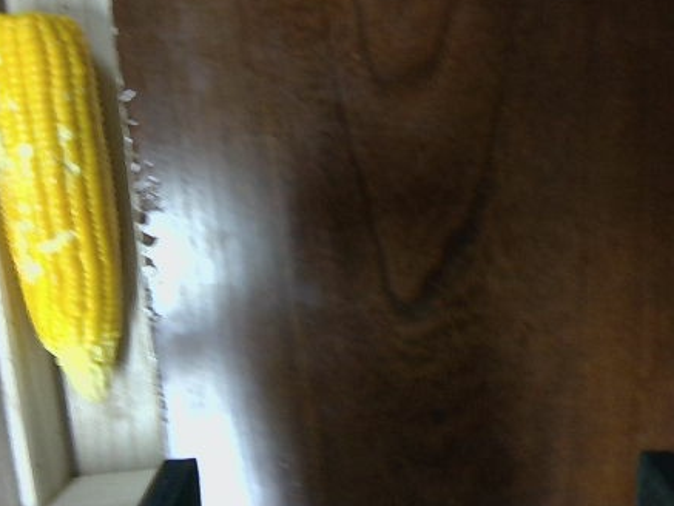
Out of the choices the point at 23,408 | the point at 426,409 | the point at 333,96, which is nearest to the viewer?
the point at 333,96

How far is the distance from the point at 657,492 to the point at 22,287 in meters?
0.296

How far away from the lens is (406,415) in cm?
28.8

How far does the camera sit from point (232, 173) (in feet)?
0.883

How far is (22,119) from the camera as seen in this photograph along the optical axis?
303mm

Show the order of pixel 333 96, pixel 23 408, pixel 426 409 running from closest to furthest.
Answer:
pixel 333 96 < pixel 426 409 < pixel 23 408

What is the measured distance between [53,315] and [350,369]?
0.458ft

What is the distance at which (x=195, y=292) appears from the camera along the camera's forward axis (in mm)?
277

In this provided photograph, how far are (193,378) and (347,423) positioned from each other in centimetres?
6.3

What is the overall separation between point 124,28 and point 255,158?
0.217ft

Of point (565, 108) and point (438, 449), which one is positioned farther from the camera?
point (438, 449)

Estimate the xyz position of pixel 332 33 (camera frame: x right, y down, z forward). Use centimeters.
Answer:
(-0.2, -8.1, 26.0)

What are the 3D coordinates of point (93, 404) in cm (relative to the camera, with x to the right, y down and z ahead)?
(-12.7, 7.9, 38.1)

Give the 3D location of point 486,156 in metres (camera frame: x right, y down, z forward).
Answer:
(0.057, -0.037, 0.269)

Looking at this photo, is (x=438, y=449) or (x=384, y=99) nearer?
(x=384, y=99)

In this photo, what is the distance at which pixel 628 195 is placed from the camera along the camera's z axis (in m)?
0.272

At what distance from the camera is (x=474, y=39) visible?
0.857ft

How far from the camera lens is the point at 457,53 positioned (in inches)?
10.32

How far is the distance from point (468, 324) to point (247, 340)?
0.086m

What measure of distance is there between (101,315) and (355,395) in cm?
12.9

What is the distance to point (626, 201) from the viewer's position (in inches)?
10.73

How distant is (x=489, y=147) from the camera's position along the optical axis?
0.882 feet

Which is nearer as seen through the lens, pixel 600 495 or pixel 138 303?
pixel 600 495
